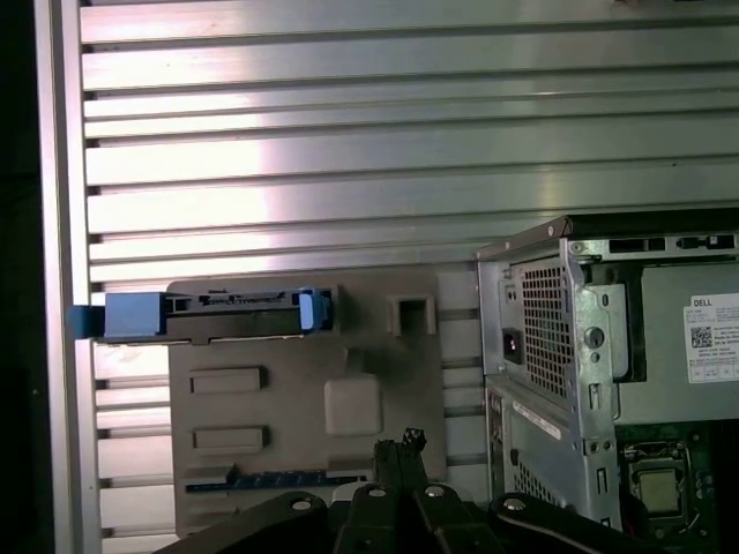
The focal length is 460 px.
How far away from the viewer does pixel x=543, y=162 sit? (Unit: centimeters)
38.2
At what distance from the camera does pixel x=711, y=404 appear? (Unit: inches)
8.7
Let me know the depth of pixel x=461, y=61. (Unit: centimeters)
38.2
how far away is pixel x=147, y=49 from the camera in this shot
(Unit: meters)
0.377
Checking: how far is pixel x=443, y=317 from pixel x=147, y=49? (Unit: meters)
0.333
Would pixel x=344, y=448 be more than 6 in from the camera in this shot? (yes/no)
yes
